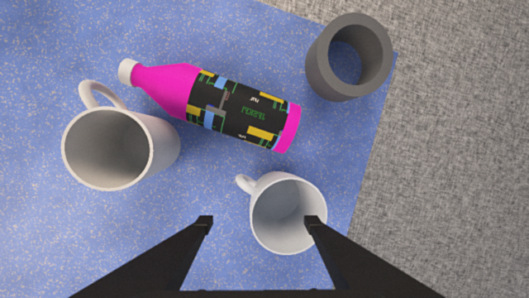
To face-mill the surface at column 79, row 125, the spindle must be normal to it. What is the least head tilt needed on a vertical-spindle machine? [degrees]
90
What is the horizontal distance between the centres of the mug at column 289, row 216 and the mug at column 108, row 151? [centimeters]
19
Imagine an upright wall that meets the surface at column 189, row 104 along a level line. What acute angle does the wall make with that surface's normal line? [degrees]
26
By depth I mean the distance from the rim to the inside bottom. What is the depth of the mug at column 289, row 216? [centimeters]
8
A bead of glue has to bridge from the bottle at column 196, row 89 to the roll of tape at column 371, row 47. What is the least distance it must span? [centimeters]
4
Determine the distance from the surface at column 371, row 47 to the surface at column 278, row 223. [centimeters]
28
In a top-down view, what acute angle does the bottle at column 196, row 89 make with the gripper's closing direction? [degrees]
18
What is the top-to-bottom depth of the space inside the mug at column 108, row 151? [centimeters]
9
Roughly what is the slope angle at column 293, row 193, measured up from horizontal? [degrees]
0
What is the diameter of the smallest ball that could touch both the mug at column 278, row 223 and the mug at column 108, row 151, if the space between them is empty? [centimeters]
8
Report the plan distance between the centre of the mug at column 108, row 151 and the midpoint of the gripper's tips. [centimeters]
14
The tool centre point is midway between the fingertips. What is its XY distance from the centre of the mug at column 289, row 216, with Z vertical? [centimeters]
5
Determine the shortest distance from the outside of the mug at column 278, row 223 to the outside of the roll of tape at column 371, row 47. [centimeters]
12
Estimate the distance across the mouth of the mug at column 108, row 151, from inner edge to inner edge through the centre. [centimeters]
7
